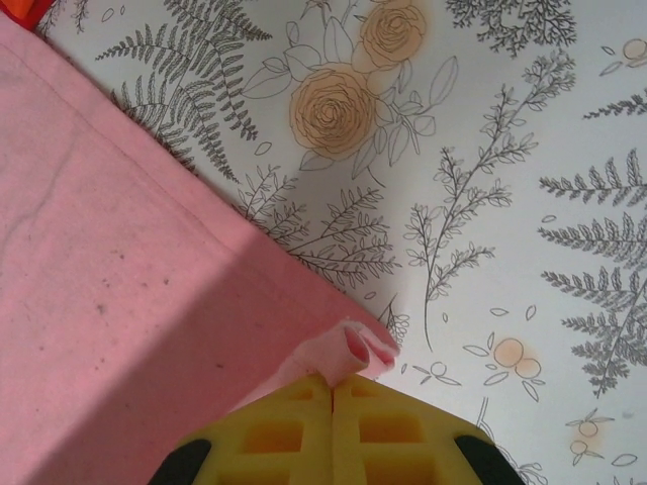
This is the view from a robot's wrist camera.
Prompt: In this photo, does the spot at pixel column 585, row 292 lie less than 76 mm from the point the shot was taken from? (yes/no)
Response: No

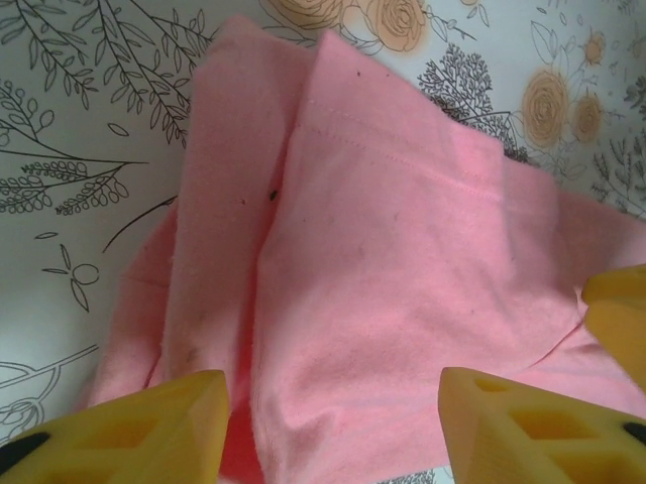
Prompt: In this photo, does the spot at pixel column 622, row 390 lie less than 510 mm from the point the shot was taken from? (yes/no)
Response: Yes

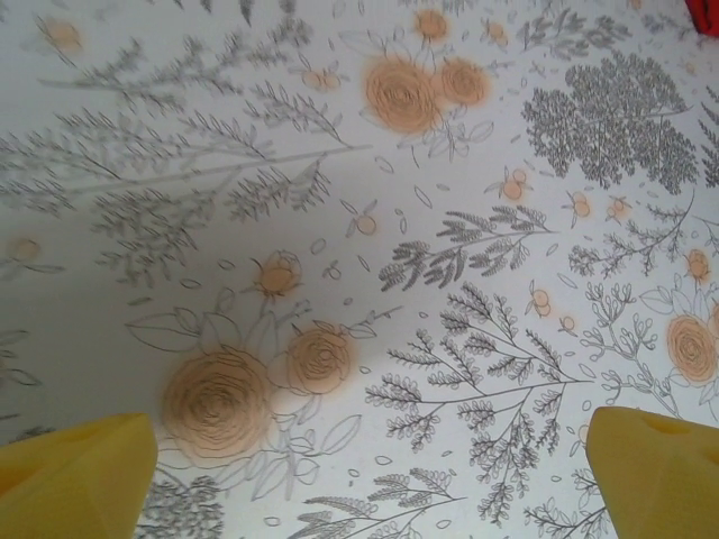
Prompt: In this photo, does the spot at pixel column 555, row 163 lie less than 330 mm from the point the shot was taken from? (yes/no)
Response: Yes

